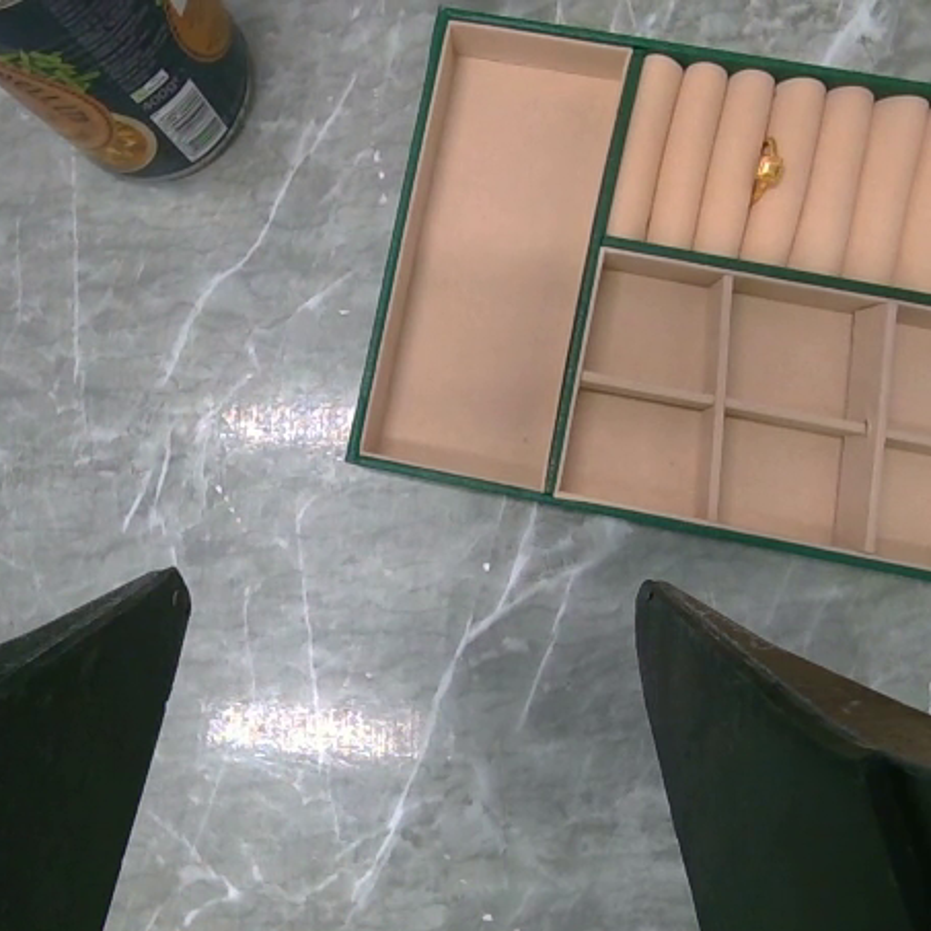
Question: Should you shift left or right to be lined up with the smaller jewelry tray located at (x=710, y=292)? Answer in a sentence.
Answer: With the gripper as reference, the smaller jewelry tray located at (x=710, y=292) sits to the right.

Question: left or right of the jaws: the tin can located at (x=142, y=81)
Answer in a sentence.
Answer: To line up with the tin can located at (x=142, y=81), the gripper must shift left.

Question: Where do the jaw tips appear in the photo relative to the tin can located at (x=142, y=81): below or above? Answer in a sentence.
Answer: The jaw tips appear below the tin can located at (x=142, y=81) in the photo.

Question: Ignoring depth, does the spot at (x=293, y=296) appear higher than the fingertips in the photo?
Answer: Yes.

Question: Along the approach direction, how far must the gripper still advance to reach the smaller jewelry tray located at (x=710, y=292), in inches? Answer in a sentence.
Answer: Measured along the approach axis, the fingertips are short of the smaller jewelry tray located at (x=710, y=292) by 5.9in.

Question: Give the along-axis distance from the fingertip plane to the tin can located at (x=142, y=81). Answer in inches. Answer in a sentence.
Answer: To be level with the tin can located at (x=142, y=81), the gripper must still advance 6.4in.

